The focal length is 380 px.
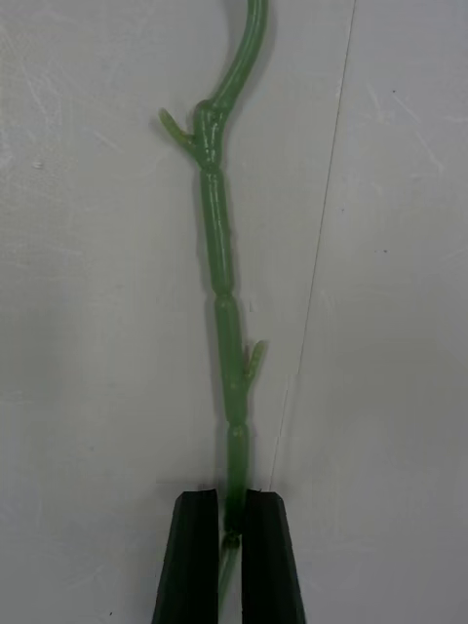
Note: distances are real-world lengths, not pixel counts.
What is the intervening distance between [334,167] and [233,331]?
1.88 inches

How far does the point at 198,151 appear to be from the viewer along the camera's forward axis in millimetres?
89

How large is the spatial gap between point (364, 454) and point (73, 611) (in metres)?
0.098

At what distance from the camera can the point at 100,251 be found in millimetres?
93

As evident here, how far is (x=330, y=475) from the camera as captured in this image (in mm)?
110

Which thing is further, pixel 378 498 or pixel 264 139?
pixel 378 498

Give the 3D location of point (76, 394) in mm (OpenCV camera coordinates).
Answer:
(-41, 22, 100)

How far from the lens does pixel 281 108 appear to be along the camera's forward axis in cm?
9.0

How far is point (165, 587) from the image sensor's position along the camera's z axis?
0.239 ft

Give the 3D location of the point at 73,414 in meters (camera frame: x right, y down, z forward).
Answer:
(-0.042, 0.027, 0.101)

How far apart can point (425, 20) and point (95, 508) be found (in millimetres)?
150

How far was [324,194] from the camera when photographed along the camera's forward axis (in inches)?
3.70

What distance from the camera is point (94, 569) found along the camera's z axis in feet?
0.362

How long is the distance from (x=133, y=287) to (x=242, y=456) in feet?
0.179

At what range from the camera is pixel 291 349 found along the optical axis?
0.332 ft

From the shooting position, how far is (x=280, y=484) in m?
0.109

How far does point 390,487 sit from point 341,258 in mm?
70

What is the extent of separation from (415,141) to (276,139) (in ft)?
0.114

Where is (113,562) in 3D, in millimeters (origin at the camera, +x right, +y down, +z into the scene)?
(-34, 73, 110)

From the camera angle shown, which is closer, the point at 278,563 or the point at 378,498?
the point at 278,563
